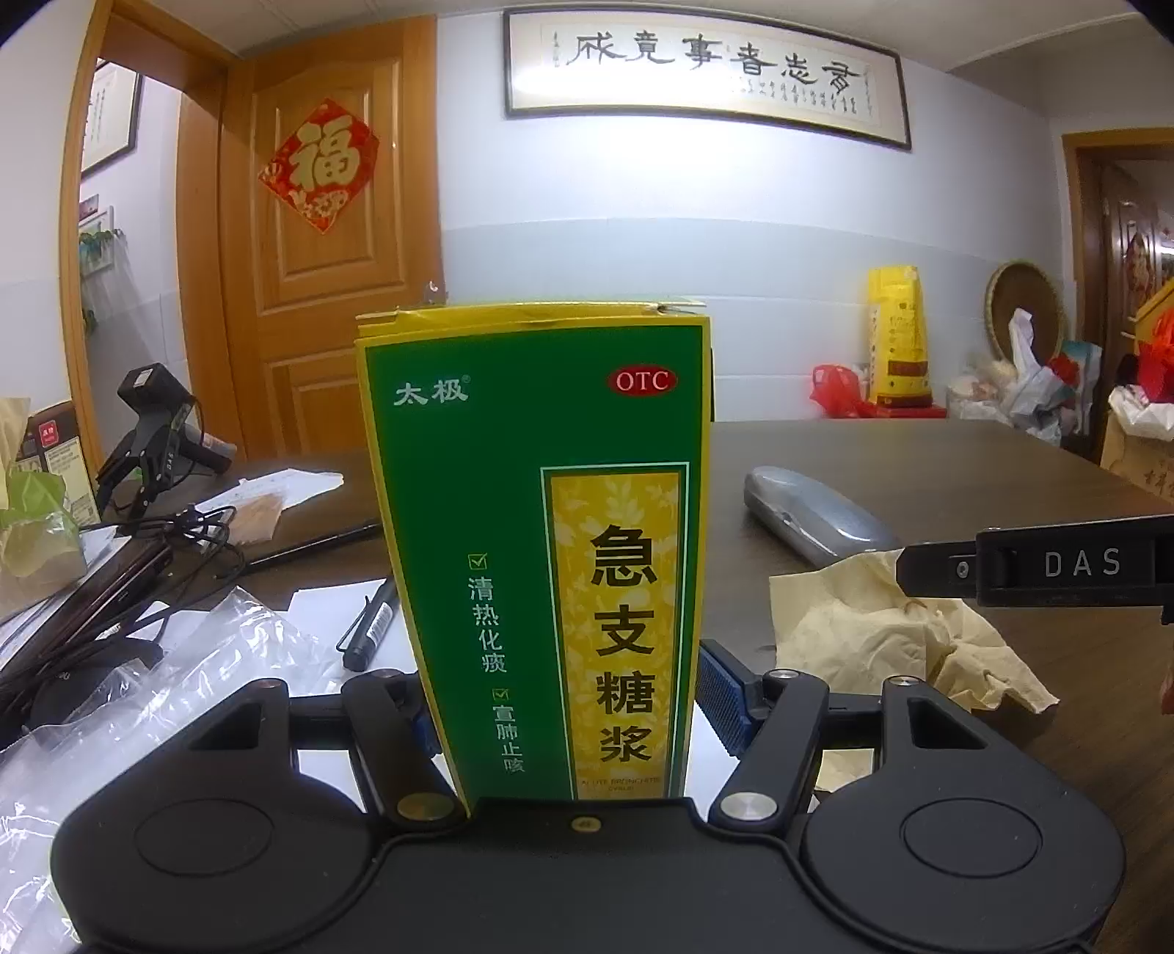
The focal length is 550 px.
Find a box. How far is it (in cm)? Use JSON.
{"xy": [540, 442], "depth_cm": 7.3}
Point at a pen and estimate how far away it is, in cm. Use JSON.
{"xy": [376, 617], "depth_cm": 26.3}
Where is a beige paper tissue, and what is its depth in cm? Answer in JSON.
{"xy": [845, 624], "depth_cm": 21.7}
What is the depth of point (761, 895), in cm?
4.7
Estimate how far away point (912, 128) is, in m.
1.508
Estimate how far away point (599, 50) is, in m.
1.409
